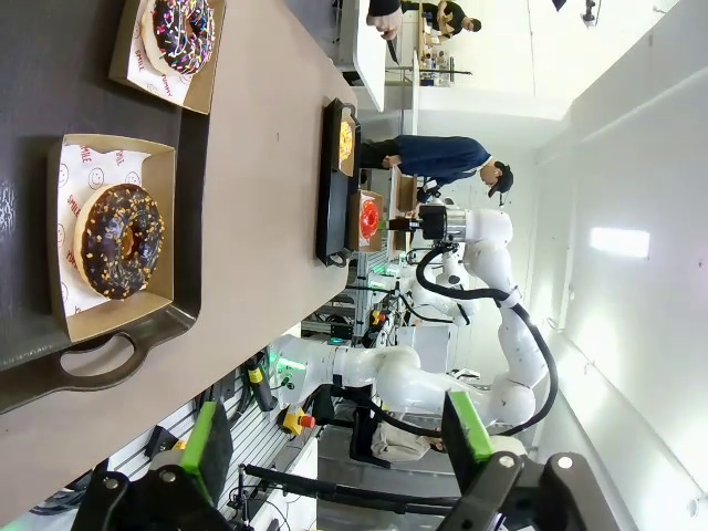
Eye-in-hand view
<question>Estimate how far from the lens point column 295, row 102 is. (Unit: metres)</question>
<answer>0.703</answer>
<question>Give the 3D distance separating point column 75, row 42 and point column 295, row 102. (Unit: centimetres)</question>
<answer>51.3</answer>
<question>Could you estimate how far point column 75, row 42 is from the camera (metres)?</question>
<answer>0.224</answer>
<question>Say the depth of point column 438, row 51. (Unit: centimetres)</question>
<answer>409.8</answer>
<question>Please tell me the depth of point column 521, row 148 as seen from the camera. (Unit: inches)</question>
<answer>171.9</answer>
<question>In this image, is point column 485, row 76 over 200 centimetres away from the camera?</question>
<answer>yes</answer>
